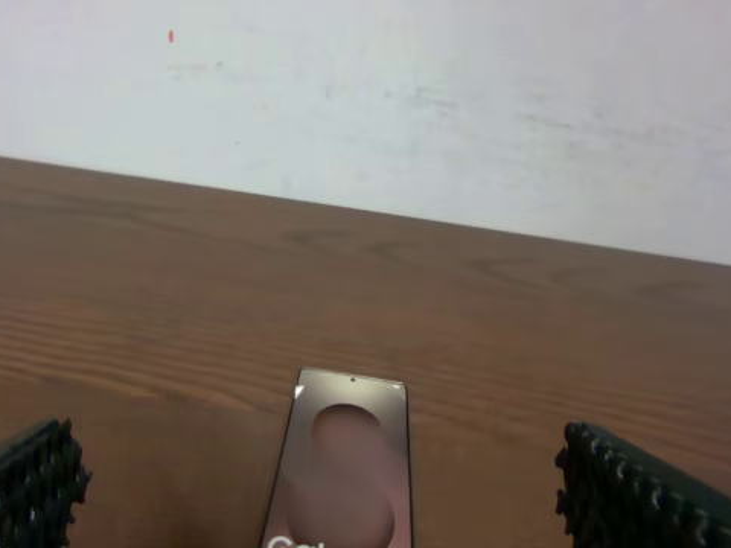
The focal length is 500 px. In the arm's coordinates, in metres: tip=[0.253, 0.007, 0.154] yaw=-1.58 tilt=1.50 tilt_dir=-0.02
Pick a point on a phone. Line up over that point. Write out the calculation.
Phone: at (341, 489)
Going straight down, the gripper lands: below the image
Error right in the image ≈ 0.033 m
Error up in the image ≈ 0.110 m
Image right, in the arm's axes = (cos(yaw), sin(yaw)) = (cos(-1.58), sin(-1.58)) = (-0.009, -1.000)
Image up, in the arm's axes = (-sin(yaw), cos(yaw)) = (1.000, -0.009)
Move = error right * image right + error up * image up = 0.033 * (-0.009, -1.000) + 0.110 * (1.000, -0.009) = (0.110, -0.034) m
New position = tip + move = (0.253, 0.007) + (0.110, -0.034) = (0.363, -0.027) m
Distance to move = sqrt(0.110^2 + (-0.034)^2) = 0.115 m
Already lined up (within 0.02 m)? 0.115 >= 0.02, so no
